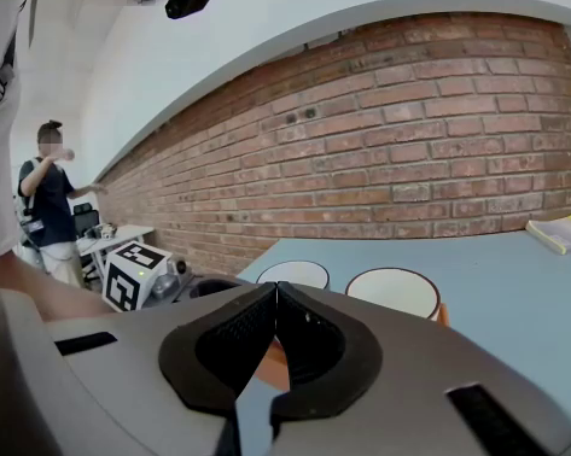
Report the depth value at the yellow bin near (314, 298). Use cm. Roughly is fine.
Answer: I can't answer that: there isn't a yellow bin in the photo.
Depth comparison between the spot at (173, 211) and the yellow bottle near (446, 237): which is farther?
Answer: I don't see the yellow bottle anywhere in the frame.
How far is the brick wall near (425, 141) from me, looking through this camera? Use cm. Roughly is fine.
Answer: Depth: 41 centimeters.
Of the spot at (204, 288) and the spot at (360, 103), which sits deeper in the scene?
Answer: Farther: the spot at (360, 103)
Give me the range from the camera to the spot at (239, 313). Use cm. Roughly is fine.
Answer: I'd say 7 centimeters.
